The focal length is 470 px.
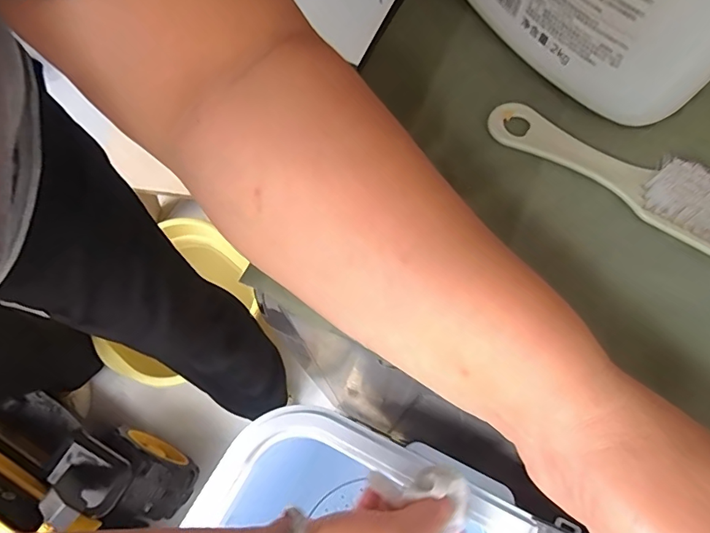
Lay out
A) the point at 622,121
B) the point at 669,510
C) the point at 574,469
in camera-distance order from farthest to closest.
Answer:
the point at 622,121 > the point at 574,469 > the point at 669,510

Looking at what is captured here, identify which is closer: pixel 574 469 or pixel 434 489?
pixel 574 469

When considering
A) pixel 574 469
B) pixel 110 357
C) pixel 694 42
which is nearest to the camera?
pixel 574 469

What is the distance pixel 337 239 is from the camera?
17.9 cm

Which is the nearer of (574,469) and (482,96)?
(574,469)

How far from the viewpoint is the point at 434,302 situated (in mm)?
170

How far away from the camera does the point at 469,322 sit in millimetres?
167

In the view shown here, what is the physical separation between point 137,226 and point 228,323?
0.229 m

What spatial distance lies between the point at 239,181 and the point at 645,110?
217mm

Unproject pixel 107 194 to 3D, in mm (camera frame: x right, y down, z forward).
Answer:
(-249, -73, 479)

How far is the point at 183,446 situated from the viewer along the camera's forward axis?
931 mm

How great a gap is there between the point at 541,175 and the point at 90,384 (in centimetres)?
99.6

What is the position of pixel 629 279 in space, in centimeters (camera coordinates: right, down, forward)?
(13.8, 0.6, 22.9)

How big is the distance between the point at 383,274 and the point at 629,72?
17.3 cm

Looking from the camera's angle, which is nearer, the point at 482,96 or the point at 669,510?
the point at 669,510

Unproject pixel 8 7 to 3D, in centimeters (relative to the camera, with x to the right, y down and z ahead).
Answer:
(-12.5, -9.3, 17.3)

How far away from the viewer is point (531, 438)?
16.7 cm

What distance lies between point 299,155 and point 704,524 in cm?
17.4

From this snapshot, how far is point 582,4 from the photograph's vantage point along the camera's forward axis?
22.4cm

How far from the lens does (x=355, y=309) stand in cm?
18.5

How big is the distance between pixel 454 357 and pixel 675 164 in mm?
164

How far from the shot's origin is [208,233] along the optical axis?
3.259 feet

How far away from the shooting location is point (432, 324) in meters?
0.173
